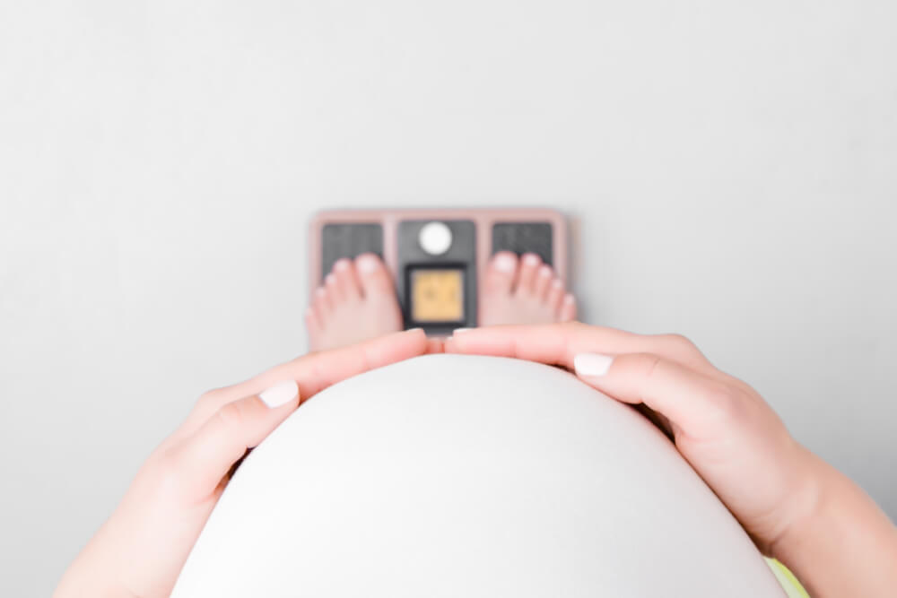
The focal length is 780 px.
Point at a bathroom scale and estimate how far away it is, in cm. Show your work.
Location: (436, 253)
Endpoints: (309, 255), (565, 251)
Size in pixels = sqrt((565 - 309)**2 + (255 - 251)**2) = 256 px
Real size ~ 28.5 cm
Depth = focal length * real size / size in pixels = 780 * 28.5 / 256 = 86.8 cm
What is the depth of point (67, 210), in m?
0.876
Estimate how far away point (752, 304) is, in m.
0.888
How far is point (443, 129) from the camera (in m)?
0.873
